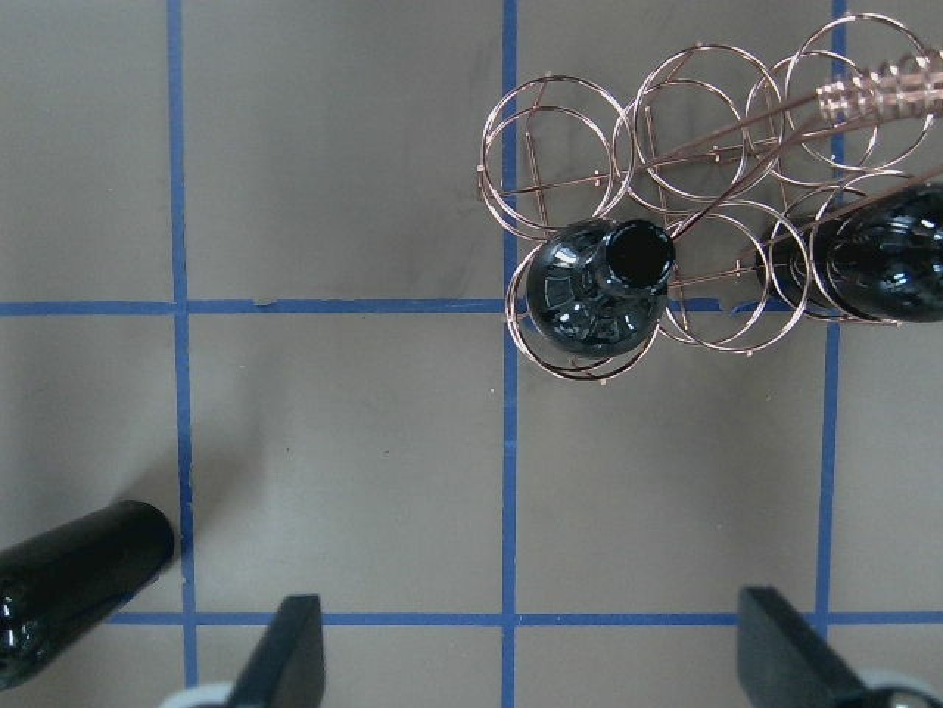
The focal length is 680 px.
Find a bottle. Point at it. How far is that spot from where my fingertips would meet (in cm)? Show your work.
Where the fingertips would meet: at (526, 606), depth: about 16.0 cm
Bottle: at (584, 313), depth: about 32.1 cm
Ahead = object depth - fingertip depth = 32.1 - 16.0 = 16.1 cm
Right of the fingertips: about 3.8 cm
Down from the fingertips: about -7.7 cm
Total distance = sqrt(ahead^2 + right^2 + down^2) = sqrt(16.1^2 + 3.8^2 + (-7.7)^2) = 18.2 cm
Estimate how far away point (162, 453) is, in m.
0.511
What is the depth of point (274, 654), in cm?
11.9
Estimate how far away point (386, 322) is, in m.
0.502
